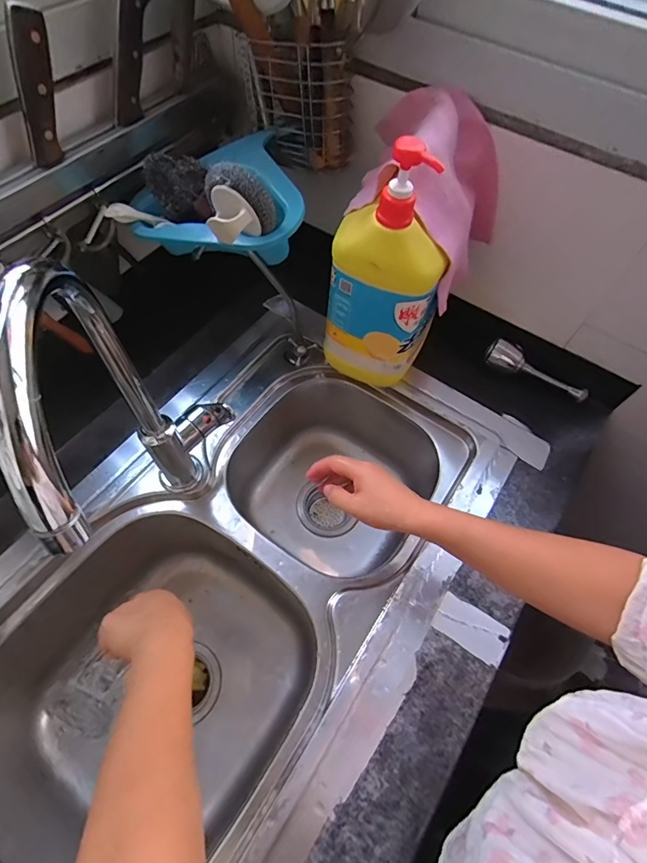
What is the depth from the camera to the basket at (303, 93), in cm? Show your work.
Edges: (314, 39), (314, 170)
True size across the view ≈ 16.3 cm
Apparent size = 170 - 39 = 131 px
Focal length ≈ 440 px
Depth = focal length * true size / apparent size = 440 * 16.3 / 131 = 54.7 cm
